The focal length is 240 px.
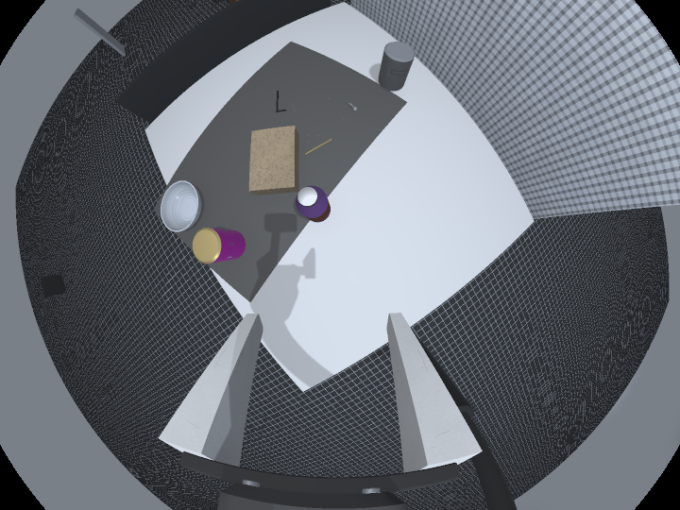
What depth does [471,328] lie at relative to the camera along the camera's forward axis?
1324mm

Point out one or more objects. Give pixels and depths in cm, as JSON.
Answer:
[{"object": "hex key", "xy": [278, 103], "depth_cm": 49.2}, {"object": "can", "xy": [217, 245], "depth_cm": 39.0}, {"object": "box", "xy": [274, 161], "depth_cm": 45.3}, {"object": "bottle", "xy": [311, 200], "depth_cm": 35.9}, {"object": "bowl", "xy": [180, 206], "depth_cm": 50.5}]

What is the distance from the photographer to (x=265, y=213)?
50.8 centimetres

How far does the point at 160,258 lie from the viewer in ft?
4.377

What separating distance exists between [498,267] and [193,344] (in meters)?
2.062

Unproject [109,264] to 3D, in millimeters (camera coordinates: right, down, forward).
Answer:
(-1897, 81, 1348)

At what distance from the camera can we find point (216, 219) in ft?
1.673

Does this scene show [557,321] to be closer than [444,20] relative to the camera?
No

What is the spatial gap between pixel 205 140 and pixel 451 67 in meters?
0.658

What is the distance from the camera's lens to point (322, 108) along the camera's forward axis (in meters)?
0.493

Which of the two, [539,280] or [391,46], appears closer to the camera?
[391,46]

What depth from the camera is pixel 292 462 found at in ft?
4.595

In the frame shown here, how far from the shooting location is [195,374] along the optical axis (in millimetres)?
1372

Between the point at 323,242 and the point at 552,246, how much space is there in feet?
5.767

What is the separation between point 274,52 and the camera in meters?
0.485

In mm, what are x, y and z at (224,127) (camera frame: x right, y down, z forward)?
(-288, -319, 498)

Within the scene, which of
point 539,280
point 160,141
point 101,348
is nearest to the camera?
point 160,141

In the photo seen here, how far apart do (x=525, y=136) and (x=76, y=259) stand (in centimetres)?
316.5
